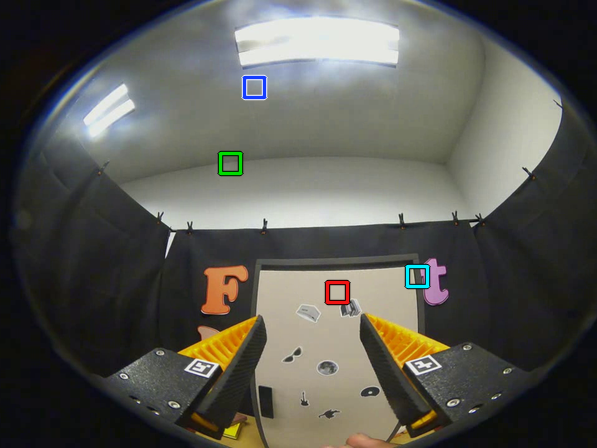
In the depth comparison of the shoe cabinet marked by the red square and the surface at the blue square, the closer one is the shoe cabinet marked by the red square.
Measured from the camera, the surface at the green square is 181.3 centimetres away.
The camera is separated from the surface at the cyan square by 31.0 centimetres.
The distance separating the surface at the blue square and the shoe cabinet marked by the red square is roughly 148.0 centimetres.
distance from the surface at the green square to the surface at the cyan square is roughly 190.4 centimetres
